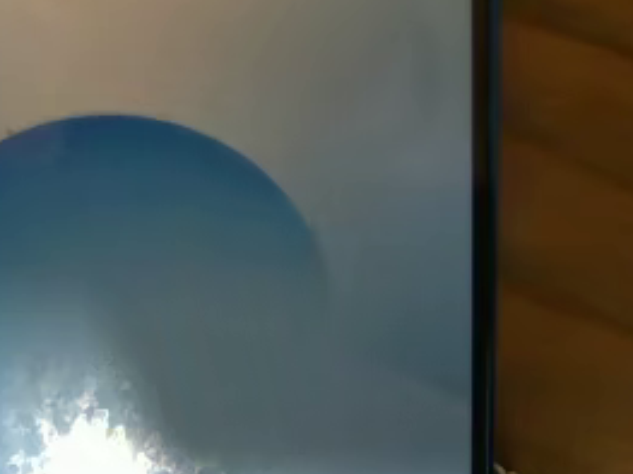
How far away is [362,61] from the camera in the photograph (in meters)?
0.074

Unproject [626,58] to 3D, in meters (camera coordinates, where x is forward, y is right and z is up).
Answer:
(0.085, 0.030, 0.018)

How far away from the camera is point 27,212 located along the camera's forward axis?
7.1 cm

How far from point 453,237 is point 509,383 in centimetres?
2.4

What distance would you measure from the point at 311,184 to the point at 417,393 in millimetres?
25

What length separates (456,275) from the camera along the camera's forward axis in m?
0.082

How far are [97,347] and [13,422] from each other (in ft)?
0.040

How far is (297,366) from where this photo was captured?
0.264 feet

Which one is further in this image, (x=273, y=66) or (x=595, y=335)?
(x=595, y=335)

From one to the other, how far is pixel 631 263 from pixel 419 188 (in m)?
0.029

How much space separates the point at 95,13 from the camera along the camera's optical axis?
0.222ft

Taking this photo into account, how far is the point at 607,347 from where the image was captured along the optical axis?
9.5cm

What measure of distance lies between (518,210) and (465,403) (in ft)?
0.069

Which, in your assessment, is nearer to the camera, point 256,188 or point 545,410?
point 256,188

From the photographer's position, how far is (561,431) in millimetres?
98

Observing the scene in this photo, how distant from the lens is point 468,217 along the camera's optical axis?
81 millimetres

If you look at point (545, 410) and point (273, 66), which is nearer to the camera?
point (273, 66)

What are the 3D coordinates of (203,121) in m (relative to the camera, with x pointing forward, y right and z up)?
(0.072, -0.011, 0.011)

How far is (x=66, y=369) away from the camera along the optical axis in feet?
0.249

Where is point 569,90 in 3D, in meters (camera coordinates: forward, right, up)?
(0.085, 0.025, 0.015)
